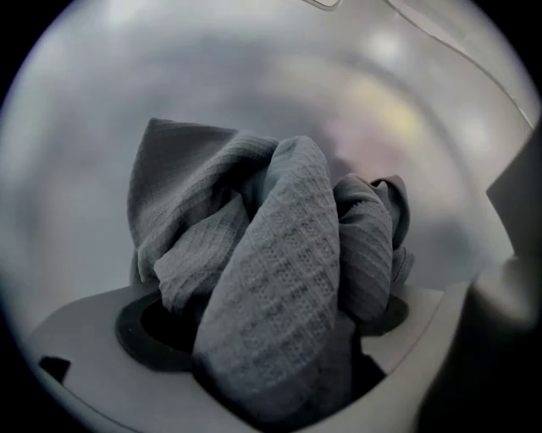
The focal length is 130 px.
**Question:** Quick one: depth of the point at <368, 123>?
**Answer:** The camera is 209 mm from the point at <368, 123>.

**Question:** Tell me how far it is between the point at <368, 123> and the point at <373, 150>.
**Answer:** Roughly 77 mm.

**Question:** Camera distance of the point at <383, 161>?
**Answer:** Close to 194 mm.

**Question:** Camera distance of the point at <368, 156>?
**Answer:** About 204 mm.

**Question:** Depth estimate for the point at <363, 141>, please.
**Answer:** Its depth is about 211 mm.

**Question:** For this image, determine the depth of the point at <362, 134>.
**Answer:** About 213 mm from the camera.

